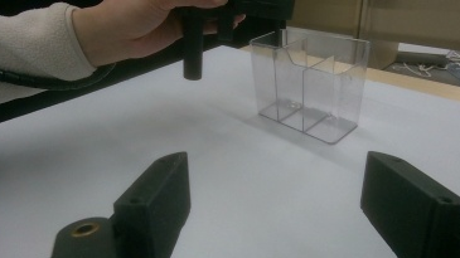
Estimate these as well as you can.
Query: Would you say the container at (x=309, y=81) is wider than 0.24 metres? (Y/N)
Result: N
